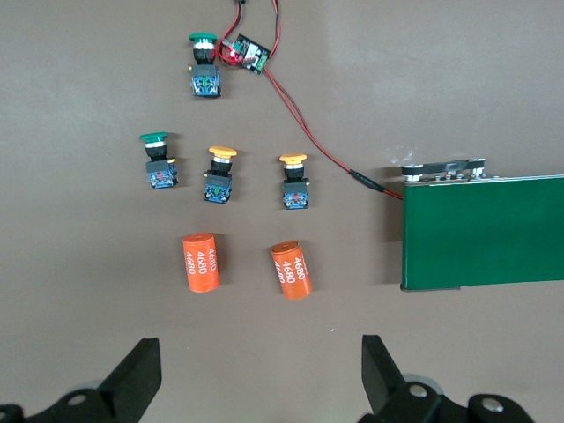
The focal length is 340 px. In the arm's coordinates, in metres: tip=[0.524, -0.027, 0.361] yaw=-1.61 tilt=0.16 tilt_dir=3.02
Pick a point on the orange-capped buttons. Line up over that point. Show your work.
Orange-capped buttons: at (221, 174)
Going straight down, the gripper lands at: (280, 195)
Offset right in the image: about -0.083 m
Offset up in the image: about 0.037 m
Image right, in the arm's axes = (cos(yaw), sin(yaw)) = (cos(-1.61), sin(-1.61)) = (-0.039, -0.999)
Image up, in the arm's axes = (-sin(yaw), cos(yaw)) = (0.999, -0.039)
Move = offset right * image right + offset up * image up = -0.083 * (-0.039, -0.999) + 0.037 * (0.999, -0.039) = (0.040, 0.081) m
New position = tip + move = (0.524, -0.027) + (0.040, 0.081) = (0.564, 0.054) m
Length of the move = sqrt(0.040^2 + 0.081^2) = 0.090 m
Lined up to begin with (within 0.02 m)? 0.090 >= 0.02, so no
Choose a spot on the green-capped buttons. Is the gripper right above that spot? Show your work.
Green-capped buttons: at (157, 160)
Going straight down, the gripper lands at: (280, 195)
Offset right in the image: about -0.172 m
Offset up in the image: about 0.059 m
Image right, in the arm's axes = (cos(yaw), sin(yaw)) = (cos(-1.61), sin(-1.61)) = (-0.039, -0.999)
Image up, in the arm's axes = (-sin(yaw), cos(yaw)) = (0.999, -0.039)
Move = offset right * image right + offset up * image up = -0.172 * (-0.039, -0.999) + 0.059 * (0.999, -0.039) = (0.066, 0.170) m
New position = tip + move = (0.524, -0.027) + (0.066, 0.170) = (0.590, 0.143) m
Length of the move = sqrt(0.066^2 + 0.170^2) = 0.182 m
Lined up (within 0.02 m)? 0.182 >= 0.02, so no
